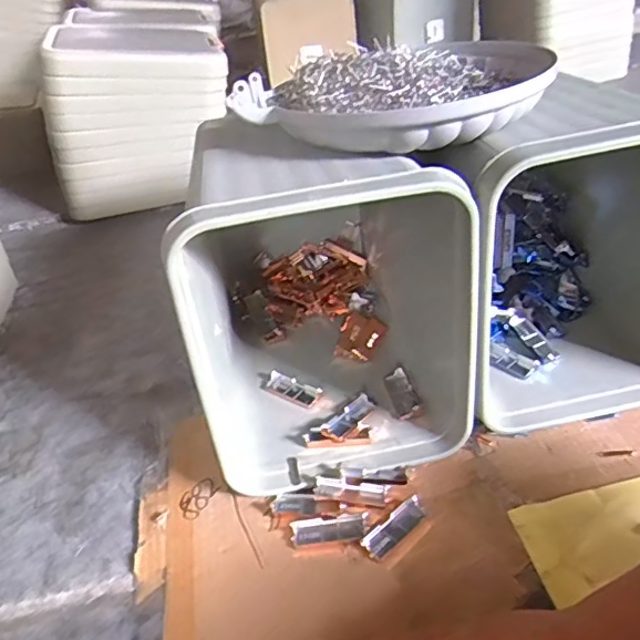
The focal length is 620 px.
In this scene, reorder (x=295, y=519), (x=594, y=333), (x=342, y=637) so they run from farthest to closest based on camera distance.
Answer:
(x=594, y=333) > (x=295, y=519) > (x=342, y=637)

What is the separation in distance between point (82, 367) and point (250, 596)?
356 mm

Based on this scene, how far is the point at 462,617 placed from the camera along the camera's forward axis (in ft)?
1.419

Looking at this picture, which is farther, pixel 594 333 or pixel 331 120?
pixel 594 333

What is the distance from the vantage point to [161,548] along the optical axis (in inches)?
19.61

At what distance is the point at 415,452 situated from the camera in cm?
54.2

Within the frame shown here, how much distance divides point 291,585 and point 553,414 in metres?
0.279

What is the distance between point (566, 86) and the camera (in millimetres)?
568

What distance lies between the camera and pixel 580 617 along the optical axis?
1.248 feet

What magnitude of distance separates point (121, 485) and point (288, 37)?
0.932 metres

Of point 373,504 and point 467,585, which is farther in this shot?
point 373,504

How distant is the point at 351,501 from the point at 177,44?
77.1 centimetres

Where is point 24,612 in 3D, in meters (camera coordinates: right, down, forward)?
(-0.223, 0.222, 0.470)

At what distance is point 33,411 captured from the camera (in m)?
0.646

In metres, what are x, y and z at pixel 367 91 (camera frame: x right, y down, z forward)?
(0.039, -0.189, 0.513)

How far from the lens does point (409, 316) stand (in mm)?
641

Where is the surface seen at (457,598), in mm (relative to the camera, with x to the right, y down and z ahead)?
(98, 199, 443)

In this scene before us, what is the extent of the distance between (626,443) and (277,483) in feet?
0.984

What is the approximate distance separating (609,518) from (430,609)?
0.155m

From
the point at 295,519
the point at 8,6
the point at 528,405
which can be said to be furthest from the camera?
the point at 8,6

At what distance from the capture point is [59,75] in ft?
2.739

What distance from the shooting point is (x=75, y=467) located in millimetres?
575
